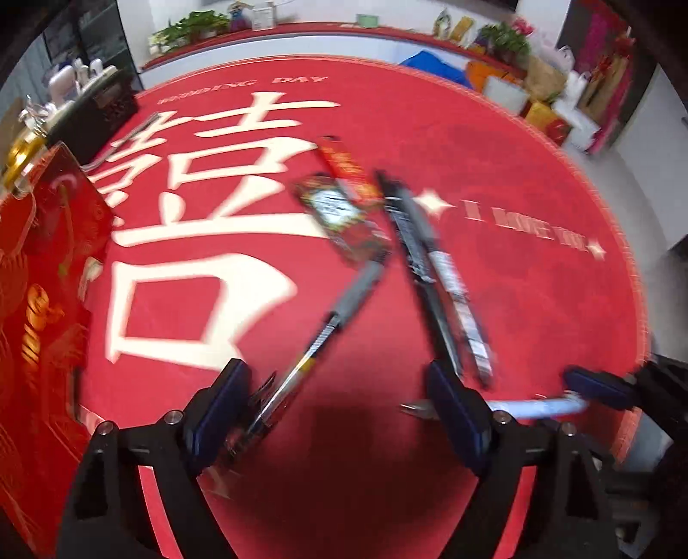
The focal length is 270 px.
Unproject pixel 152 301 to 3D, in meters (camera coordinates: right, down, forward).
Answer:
(-0.112, 0.005, 0.132)

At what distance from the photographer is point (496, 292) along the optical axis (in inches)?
5.60

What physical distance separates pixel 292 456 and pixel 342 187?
0.500ft

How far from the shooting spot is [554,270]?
0.499ft

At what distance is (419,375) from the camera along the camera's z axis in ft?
0.402

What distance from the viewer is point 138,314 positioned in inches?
5.03

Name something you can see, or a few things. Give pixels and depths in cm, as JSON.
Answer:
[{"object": "grey pen", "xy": [327, 327], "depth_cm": 12.6}]

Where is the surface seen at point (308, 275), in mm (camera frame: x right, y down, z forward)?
(-16, -10, 141)

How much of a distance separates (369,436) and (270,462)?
0.160 feet

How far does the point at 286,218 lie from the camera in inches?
6.14

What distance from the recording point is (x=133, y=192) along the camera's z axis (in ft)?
0.551

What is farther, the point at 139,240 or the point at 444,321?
the point at 139,240

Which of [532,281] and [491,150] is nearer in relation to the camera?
[532,281]

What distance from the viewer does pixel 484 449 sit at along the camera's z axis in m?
0.060

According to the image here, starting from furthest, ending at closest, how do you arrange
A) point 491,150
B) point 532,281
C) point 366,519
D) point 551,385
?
1. point 491,150
2. point 532,281
3. point 551,385
4. point 366,519

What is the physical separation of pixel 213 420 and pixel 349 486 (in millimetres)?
73

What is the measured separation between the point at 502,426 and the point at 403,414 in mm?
58

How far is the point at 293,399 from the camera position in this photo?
116mm
